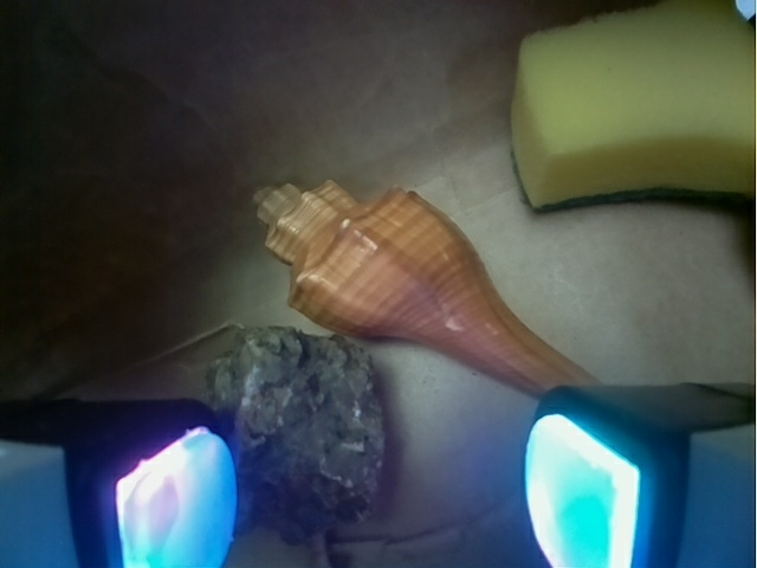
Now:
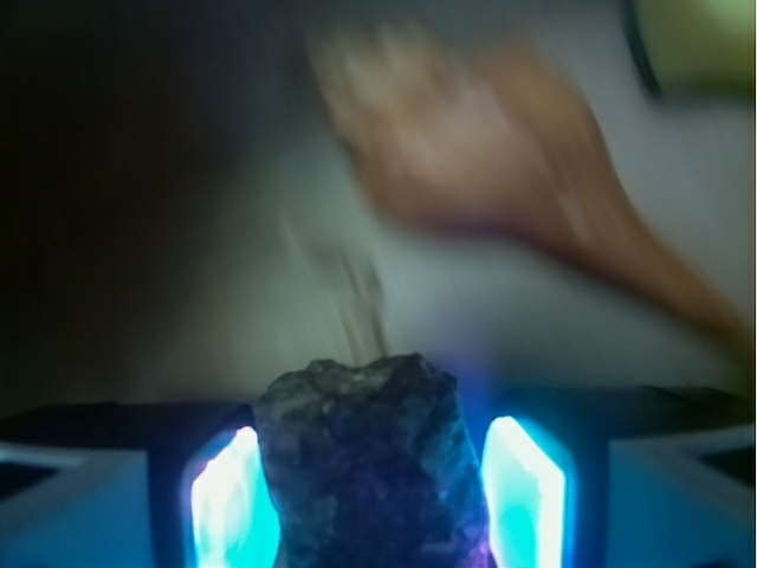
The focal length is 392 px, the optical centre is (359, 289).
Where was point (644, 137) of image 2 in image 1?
[525, 246]
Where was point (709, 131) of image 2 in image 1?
[583, 238]
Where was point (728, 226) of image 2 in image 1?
[602, 316]
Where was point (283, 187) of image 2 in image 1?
[239, 285]
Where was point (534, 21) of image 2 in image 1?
[438, 157]
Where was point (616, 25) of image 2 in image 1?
[505, 155]
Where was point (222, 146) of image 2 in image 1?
[193, 251]
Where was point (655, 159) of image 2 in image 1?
[535, 263]
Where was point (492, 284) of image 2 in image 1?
[403, 366]
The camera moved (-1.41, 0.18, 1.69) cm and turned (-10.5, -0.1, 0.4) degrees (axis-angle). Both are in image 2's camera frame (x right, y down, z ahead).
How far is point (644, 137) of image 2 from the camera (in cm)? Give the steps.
In image 1: (525, 246)
Lens distortion: too large to triangulate
Depth by eye ≈ 6.7 cm
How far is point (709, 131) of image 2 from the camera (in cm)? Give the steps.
In image 1: (583, 238)
Lens distortion: too large to triangulate
Depth by eye ≈ 6.4 cm
